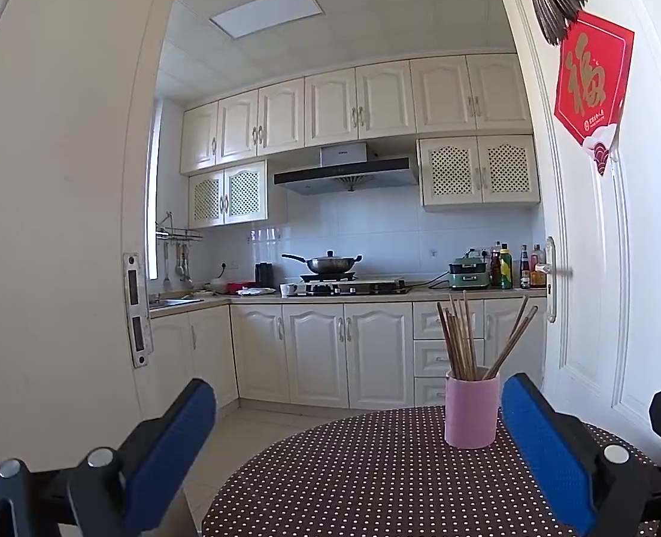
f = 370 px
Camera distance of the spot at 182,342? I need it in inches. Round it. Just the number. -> 75
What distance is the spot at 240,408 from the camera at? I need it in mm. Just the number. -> 2322
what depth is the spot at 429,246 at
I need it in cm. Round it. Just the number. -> 244
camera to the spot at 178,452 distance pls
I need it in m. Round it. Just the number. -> 0.08
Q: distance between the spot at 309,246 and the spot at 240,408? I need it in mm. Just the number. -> 1250
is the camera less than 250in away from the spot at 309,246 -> Yes.
